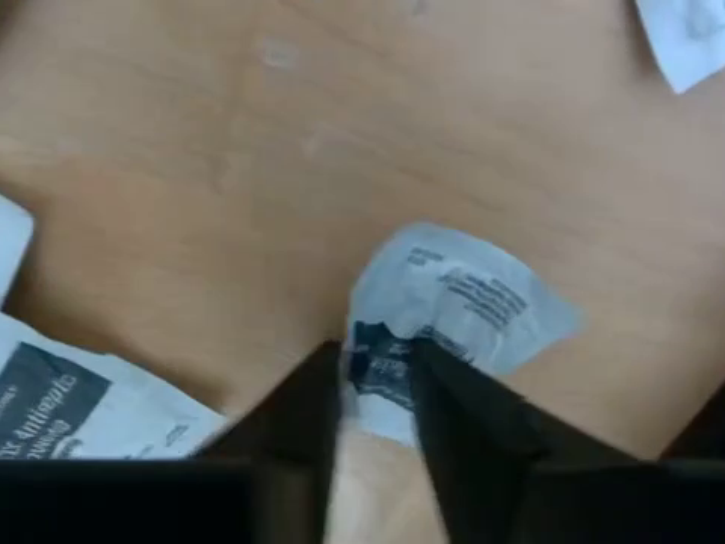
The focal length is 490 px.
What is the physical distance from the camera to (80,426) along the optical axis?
0.355ft

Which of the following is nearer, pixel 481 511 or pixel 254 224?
pixel 481 511

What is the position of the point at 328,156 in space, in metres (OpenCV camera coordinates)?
(-0.006, -0.021, 0.089)

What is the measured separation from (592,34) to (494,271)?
0.04m

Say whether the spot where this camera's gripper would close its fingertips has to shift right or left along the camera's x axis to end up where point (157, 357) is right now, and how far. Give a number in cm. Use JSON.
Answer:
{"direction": "left", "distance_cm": 4.8}

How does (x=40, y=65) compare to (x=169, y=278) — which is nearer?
(x=40, y=65)

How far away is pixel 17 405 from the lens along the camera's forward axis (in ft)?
0.34

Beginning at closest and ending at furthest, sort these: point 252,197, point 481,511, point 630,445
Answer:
point 481,511
point 252,197
point 630,445

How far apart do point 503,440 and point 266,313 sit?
0.186 ft

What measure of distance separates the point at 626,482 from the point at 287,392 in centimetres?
4.8

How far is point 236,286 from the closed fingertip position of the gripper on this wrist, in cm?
3.4

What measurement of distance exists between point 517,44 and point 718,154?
1.83 inches

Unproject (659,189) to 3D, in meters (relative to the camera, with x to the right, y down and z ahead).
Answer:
(0.058, -0.016, 0.099)

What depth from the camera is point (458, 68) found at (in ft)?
0.28

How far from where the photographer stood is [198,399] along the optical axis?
0.11 meters

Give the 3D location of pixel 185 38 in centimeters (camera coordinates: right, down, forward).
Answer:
(-2.9, -3.8, 7.7)

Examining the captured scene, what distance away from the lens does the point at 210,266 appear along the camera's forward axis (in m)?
0.10

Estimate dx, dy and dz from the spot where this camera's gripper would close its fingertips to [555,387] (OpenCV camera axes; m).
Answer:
(0.044, 0.009, 0.012)

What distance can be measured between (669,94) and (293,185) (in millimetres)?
69

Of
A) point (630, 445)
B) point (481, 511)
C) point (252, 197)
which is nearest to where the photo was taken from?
point (481, 511)

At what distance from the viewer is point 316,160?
0.293 ft

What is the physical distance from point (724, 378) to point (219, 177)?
0.422 feet

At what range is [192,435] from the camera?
11.3cm

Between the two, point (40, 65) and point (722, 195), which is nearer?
point (40, 65)

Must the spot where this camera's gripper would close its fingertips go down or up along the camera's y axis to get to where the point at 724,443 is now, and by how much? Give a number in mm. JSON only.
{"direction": "down", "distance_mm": 25}

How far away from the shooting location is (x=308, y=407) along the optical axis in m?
0.07

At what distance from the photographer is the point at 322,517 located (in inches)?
2.96
